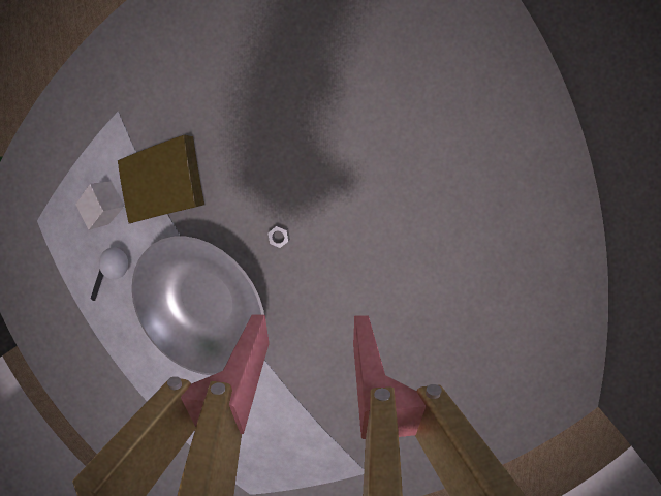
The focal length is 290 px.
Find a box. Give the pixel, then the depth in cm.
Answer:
(161, 180), 26.4 cm

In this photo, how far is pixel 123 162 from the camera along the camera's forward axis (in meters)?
0.260

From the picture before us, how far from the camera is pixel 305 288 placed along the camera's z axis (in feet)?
1.015

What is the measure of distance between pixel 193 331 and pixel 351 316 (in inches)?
7.60

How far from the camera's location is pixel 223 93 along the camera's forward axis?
26.2cm

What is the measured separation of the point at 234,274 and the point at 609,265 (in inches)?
19.81

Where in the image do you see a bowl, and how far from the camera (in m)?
(193, 302), 0.315 m

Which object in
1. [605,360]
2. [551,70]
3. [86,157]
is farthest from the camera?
[605,360]

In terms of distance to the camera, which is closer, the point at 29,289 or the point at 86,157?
the point at 86,157

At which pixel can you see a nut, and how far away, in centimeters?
(275, 241), 29.1 centimeters

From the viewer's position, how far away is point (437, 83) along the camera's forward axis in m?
0.249

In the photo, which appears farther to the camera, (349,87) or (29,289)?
(29,289)

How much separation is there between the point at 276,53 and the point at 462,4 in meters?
0.216

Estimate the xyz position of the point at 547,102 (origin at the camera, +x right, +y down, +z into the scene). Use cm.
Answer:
(25.1, -16.7, 24.2)

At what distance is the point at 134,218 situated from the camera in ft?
0.904

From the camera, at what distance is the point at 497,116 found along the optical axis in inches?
9.95

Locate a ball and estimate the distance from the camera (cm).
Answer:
(114,262), 27.9 cm

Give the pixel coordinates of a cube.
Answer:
(99, 205)

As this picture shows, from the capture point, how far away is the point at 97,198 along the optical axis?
0.835ft

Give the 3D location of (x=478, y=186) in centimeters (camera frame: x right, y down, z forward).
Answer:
(15.4, -6.4, 27.3)

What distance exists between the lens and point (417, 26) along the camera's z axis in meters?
0.234

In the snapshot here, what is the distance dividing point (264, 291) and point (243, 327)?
49 mm
